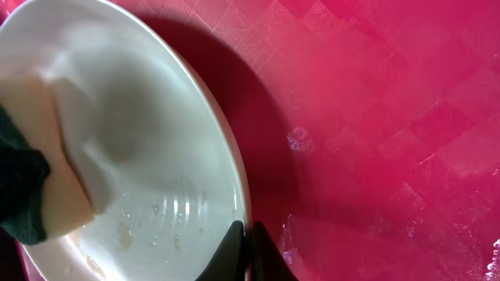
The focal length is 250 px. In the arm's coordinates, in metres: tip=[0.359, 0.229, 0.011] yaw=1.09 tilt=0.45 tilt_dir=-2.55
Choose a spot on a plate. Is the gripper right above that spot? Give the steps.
Plate: pixel (151, 147)
Spot straight below the gripper: (262, 211)
Offset right in the picture: about -0.056 m
Offset up in the picture: about 0.023 m
Picture right, in the arm's axes = (cos(yaw), sin(yaw)) = (cos(1.09), sin(1.09)) = (0.462, 0.887)
Picture up, in the arm's axes = (-sin(yaw), cos(yaw)) = (-0.887, 0.462)
Move = offset right * picture right + offset up * picture up = -0.056 * (0.462, 0.887) + 0.023 * (-0.887, 0.462) = (-0.046, -0.039) m
Target = tip + move = (0.359, 0.229) + (-0.046, -0.039) = (0.313, 0.190) m
Length of the move = sqrt((-0.046)^2 + (-0.039)^2) = 0.060 m
Lined up (within 0.02 m)? 0.060 >= 0.02, so no
